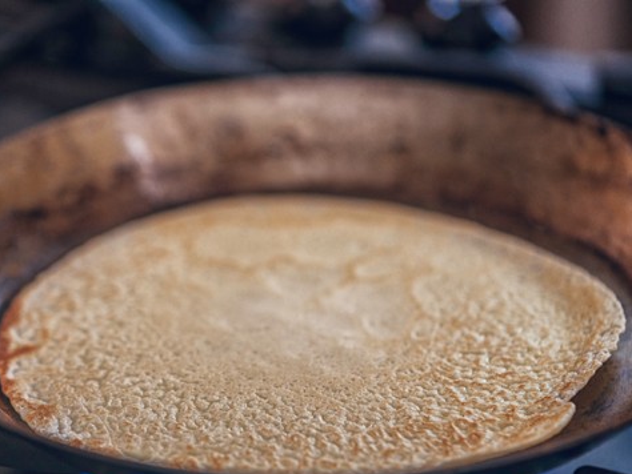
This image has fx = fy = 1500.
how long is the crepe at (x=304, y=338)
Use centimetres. 21.2
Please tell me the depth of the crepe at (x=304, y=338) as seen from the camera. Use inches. 20.3
